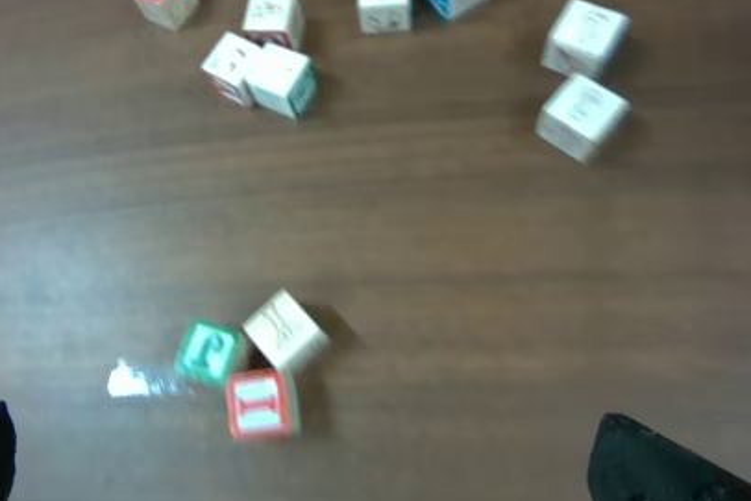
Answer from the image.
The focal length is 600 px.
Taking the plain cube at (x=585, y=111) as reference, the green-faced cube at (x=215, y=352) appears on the left side in the photo.
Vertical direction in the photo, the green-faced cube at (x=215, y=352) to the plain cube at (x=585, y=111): up.
